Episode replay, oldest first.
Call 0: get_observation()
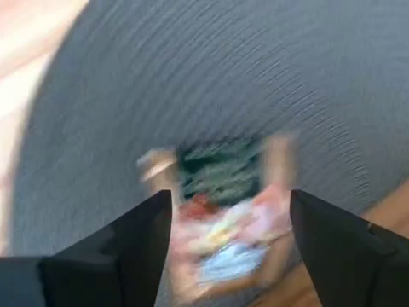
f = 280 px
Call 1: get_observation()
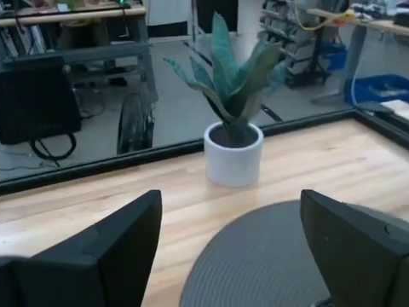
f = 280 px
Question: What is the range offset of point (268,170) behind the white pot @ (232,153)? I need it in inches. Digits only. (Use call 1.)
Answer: 2.9

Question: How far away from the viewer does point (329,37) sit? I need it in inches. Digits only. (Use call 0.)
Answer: 5.0

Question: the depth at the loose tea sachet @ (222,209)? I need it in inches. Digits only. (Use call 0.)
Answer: 5.0

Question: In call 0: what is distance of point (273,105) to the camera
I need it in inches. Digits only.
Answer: 5.0

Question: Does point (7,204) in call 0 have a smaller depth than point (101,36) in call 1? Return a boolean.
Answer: true

